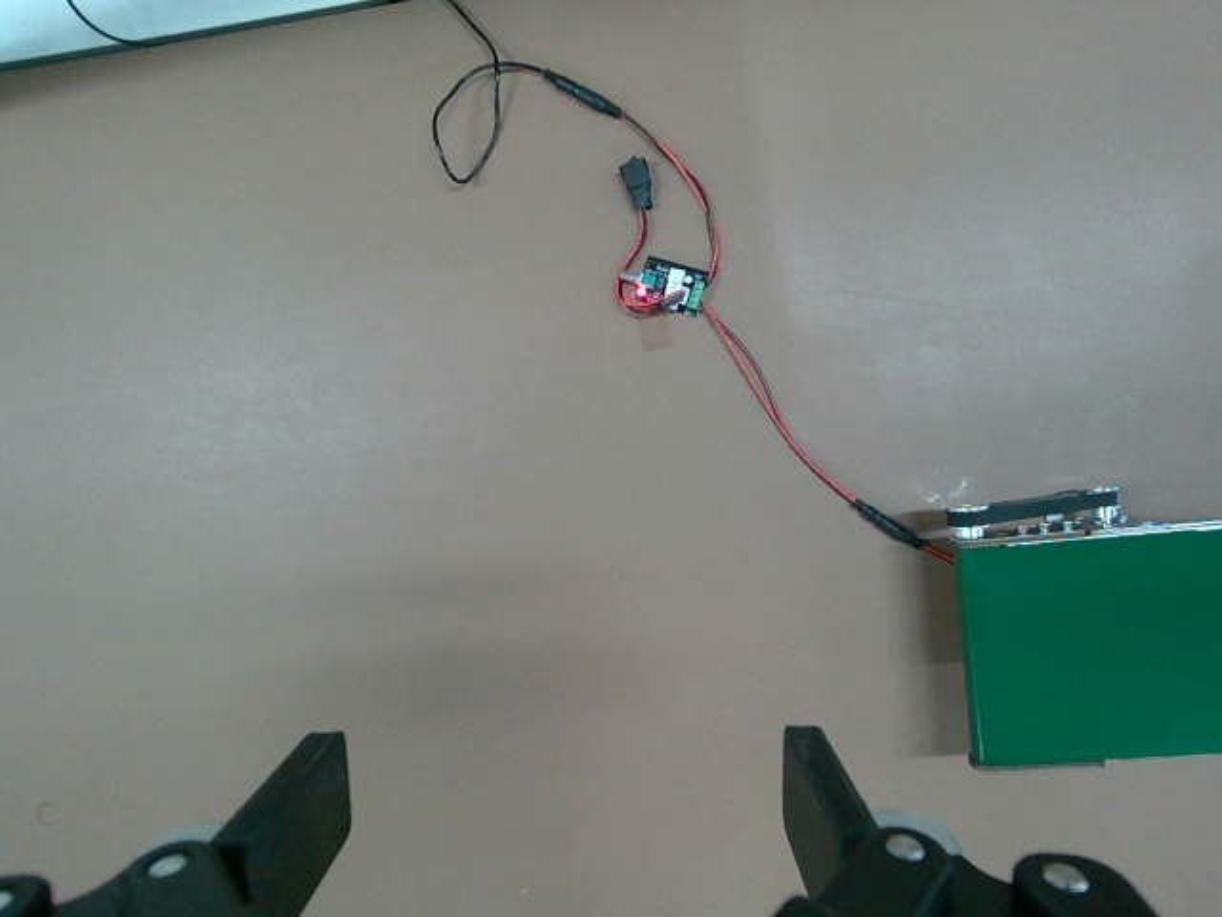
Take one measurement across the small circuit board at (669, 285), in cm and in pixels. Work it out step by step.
True span ≈ 5.1 cm
Opposite edges: (639, 277), (703, 295)
Span in the image = √((703 − 639)² + (295 − 277)²) = 66 px
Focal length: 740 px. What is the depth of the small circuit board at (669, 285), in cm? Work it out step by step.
Depth = focal length × true span ÷ span in the image = 740 × 5.1 ÷ 66 = 57.2 cm
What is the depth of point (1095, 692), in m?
0.483
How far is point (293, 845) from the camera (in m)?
0.124
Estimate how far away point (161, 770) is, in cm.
64.3
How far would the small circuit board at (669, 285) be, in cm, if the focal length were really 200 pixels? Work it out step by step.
Depth = focal length × true span ÷ span in the image = 200 × 5.1 ÷ 66 = 15.5 cm
